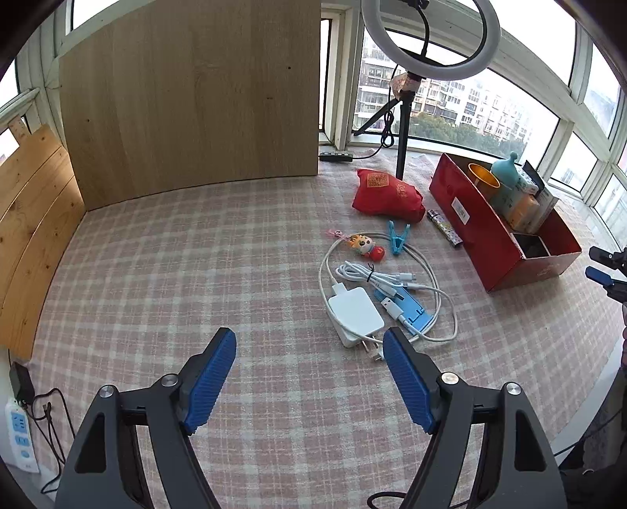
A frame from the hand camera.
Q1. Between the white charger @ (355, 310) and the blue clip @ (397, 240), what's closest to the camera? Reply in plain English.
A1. It looks like the white charger is nearer.

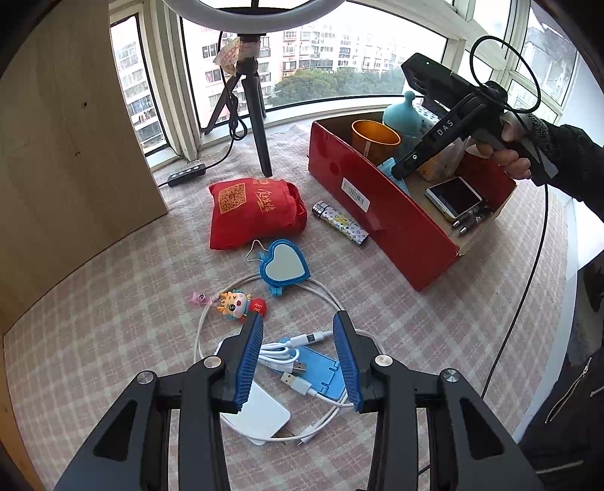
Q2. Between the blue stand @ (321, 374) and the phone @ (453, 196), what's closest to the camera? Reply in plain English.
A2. It looks like the blue stand is nearer.

